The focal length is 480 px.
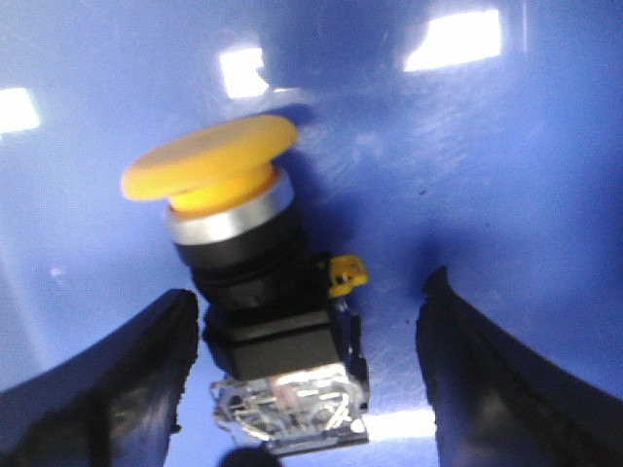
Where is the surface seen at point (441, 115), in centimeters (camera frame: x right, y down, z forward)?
(3.2, -2.4, 12.0)

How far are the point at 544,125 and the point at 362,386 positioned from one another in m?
0.078

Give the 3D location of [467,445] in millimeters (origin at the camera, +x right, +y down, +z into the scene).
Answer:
(29, 44, 91)

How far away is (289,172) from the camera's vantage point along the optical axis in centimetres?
12.9

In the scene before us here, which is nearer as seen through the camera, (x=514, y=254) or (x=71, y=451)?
(x=71, y=451)

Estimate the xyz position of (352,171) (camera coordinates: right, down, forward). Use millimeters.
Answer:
(11, -11, 127)

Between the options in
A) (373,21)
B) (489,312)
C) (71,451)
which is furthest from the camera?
(489,312)

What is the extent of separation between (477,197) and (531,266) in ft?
0.081

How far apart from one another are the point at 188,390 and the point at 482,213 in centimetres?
10.8

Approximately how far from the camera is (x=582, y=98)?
11.4cm

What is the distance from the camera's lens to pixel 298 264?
4.31 inches

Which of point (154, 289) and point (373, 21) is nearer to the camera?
point (373, 21)

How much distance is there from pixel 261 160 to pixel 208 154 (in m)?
0.011

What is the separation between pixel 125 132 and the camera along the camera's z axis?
0.131m

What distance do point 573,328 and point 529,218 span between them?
3.6 centimetres

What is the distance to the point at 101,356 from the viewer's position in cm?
8.5

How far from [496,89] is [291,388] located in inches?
3.47

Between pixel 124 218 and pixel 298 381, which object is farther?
pixel 124 218

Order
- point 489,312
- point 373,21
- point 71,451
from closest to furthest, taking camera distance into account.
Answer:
point 71,451
point 373,21
point 489,312

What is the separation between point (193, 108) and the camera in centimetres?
12.7

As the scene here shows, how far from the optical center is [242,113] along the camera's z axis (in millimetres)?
126

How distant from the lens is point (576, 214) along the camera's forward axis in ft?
0.404

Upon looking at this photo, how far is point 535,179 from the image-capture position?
12.2 cm
